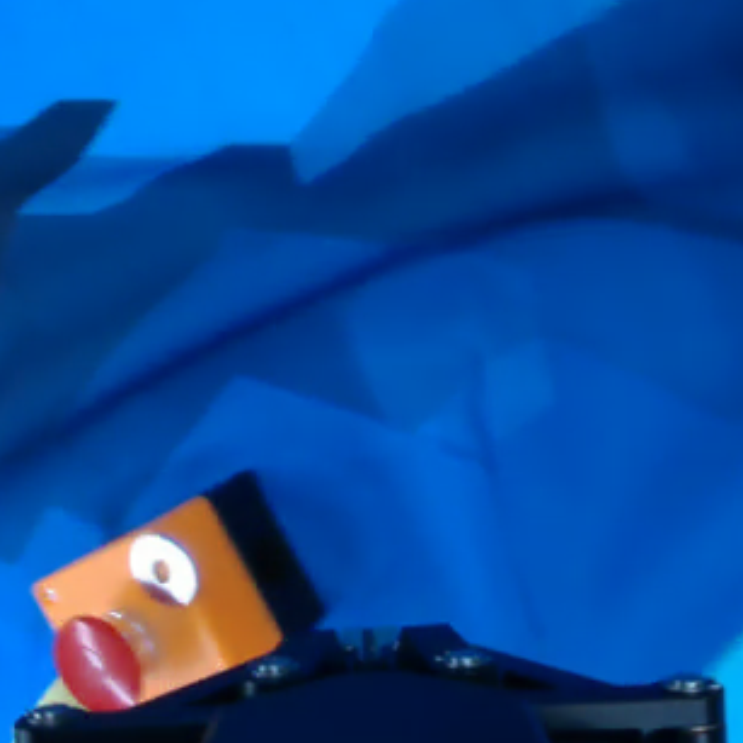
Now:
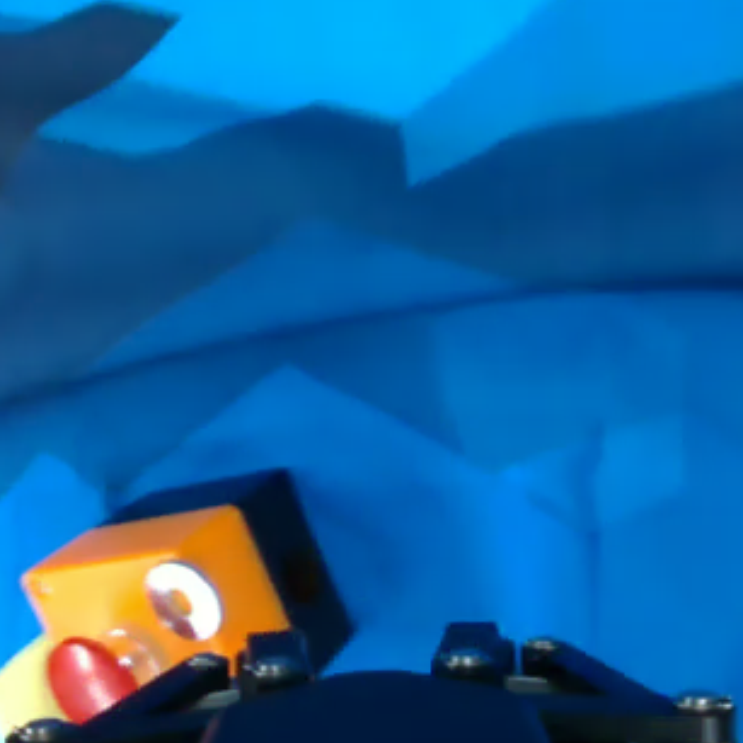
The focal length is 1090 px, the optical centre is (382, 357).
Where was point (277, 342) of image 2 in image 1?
[238, 365]
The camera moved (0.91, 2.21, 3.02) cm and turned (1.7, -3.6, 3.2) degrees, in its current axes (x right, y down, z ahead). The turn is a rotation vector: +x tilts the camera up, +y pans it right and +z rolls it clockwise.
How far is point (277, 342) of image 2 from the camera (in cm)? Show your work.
Same point in image 1: (238, 365)
Lens distortion: small
Corrected for the turn = (238, 365) rotated by (-1.7, 3.6, -3.2) degrees = (309, 403)
Shift in y = 403 − 342 = 61 px
Pixels from centre = 403 − 357 = 46 px
Depth = (focal length × move down − pixels from centre × move ahead) ÷ shift = (1090 × 2.21 − 46 × 3.02) ÷ 61 = (2408.9 − 138.92) ÷ 61 = 2269.98 ÷ 61 = 37.2 cm
